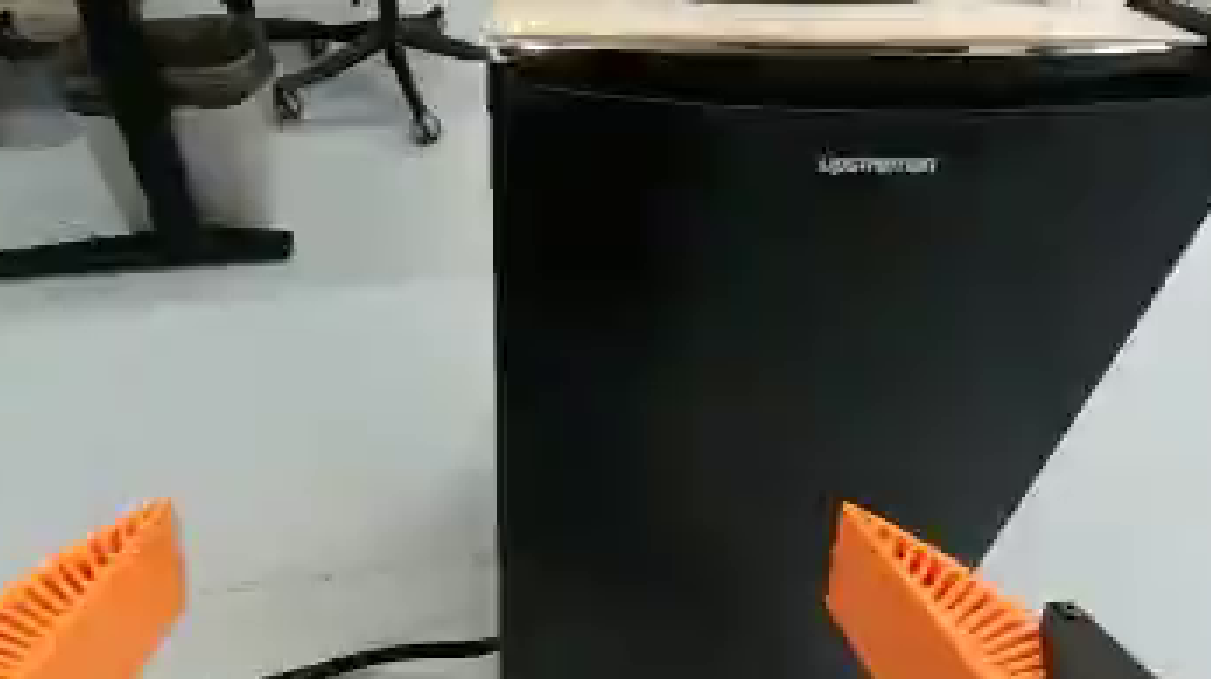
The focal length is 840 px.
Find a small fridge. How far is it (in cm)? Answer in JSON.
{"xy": [866, 152], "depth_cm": 49.6}
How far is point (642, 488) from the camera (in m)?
0.70
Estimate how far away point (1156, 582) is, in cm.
107.8
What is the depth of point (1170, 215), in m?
0.53
